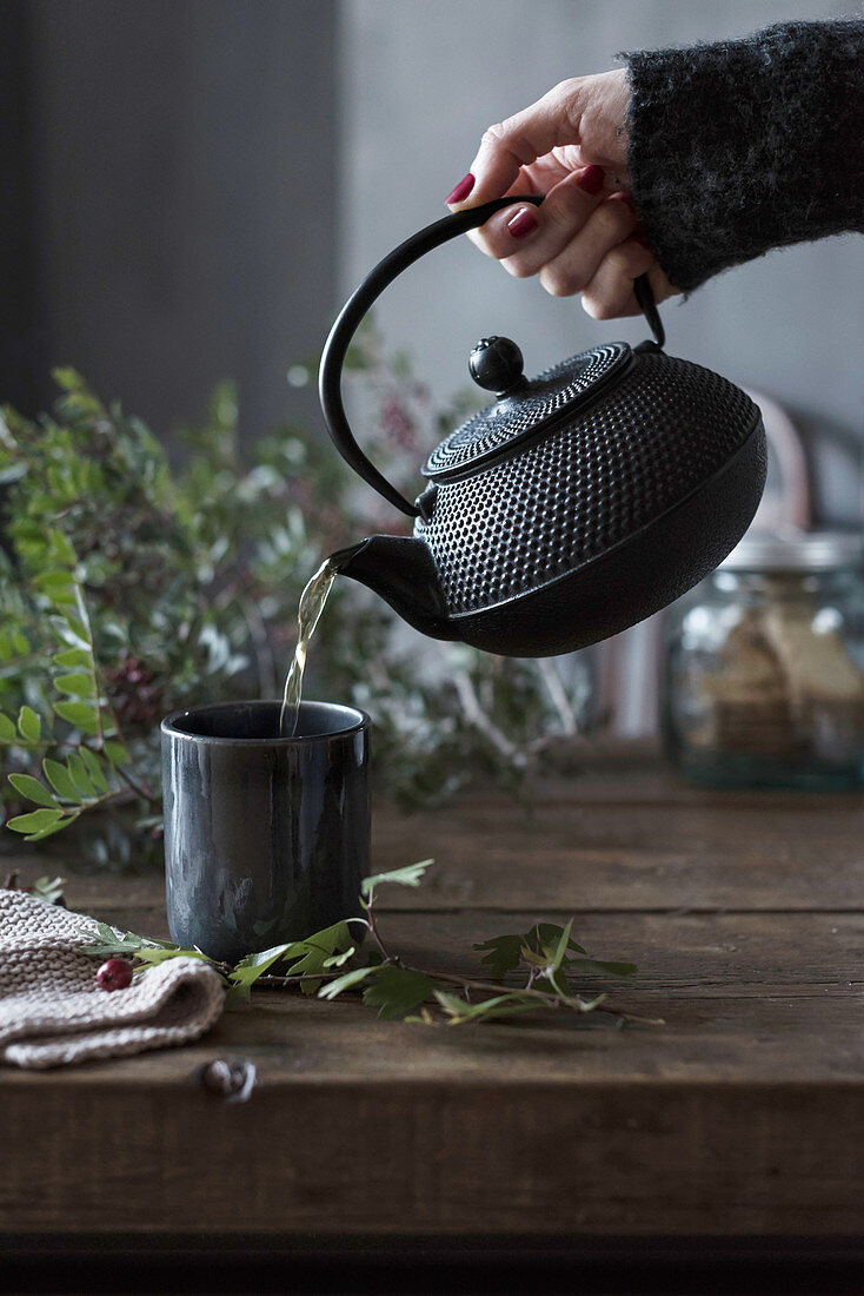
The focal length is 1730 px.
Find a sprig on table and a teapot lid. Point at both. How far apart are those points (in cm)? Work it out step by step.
Sprig on table: at (396, 972), depth ≈ 63.1 cm
Teapot lid: at (523, 402), depth ≈ 66.7 cm
Difference in the image plane ≈ 21.8 cm
Depth difference = 66.7 − 63.1 = 3.6 cm
Distance = √(difference in the image plane² + depth difference²) = √(21.8² + 3.6²) = 22.1 cm
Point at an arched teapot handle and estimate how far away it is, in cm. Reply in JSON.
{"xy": [373, 293], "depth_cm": 65.5}
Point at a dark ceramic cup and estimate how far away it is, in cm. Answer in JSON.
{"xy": [263, 824], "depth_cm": 64.5}
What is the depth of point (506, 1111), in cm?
57.5
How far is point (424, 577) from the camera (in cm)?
66.6
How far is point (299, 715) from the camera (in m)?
0.710
